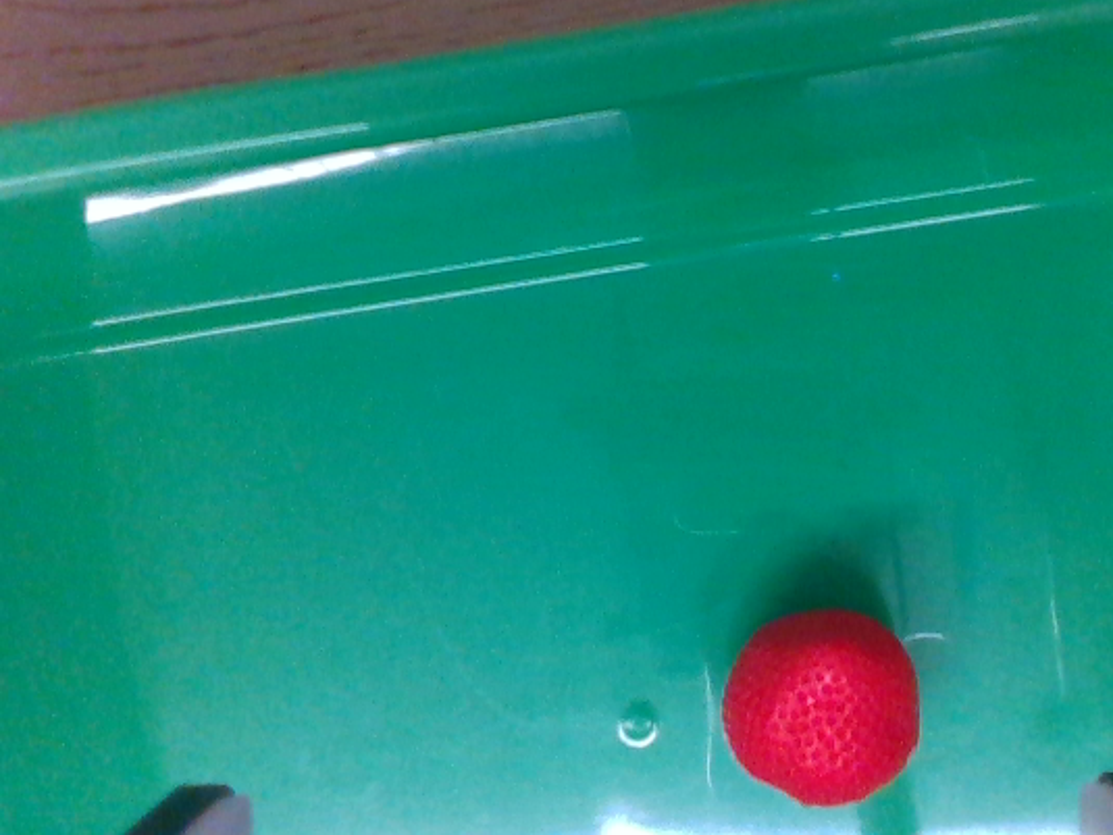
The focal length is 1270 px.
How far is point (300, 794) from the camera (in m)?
0.37
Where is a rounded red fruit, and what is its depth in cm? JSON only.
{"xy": [820, 709], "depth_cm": 31.5}
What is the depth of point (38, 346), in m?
0.35
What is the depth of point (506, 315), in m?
0.35
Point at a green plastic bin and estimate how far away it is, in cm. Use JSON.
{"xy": [446, 392], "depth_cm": 35.8}
